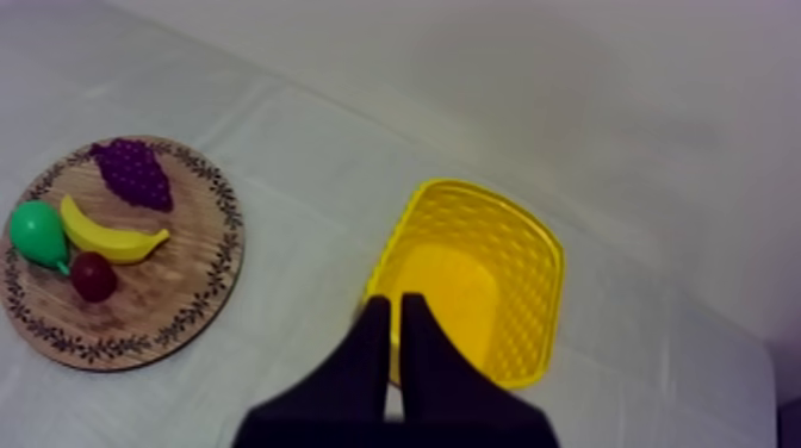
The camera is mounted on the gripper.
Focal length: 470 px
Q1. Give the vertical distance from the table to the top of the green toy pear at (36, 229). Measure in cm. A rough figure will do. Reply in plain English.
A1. Its top is 5 centimetres up.

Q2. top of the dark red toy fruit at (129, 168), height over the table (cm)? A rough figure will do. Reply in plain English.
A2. Its top is 5 centimetres up.

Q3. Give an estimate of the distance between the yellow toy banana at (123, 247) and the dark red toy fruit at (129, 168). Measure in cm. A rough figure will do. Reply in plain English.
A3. About 10 centimetres apart.

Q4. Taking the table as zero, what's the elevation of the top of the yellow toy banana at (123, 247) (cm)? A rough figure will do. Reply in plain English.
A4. Its top is 3 centimetres up.

